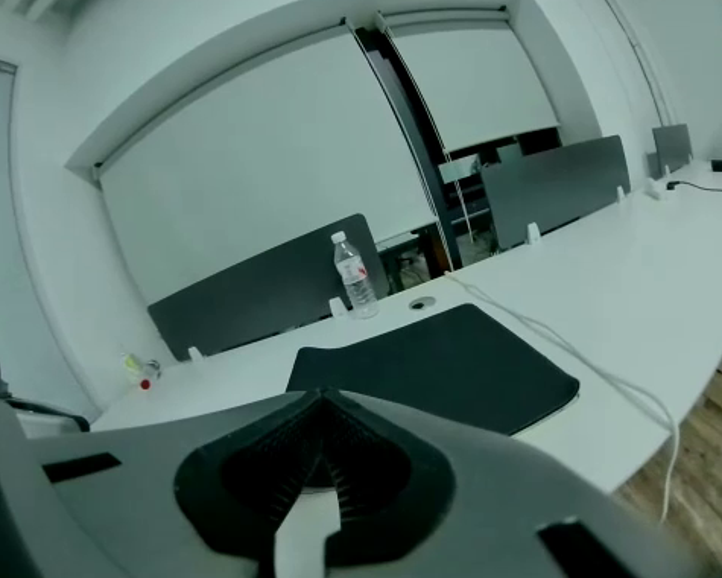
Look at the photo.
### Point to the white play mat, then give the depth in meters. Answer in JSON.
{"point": null, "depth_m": null}

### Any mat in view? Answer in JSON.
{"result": true}

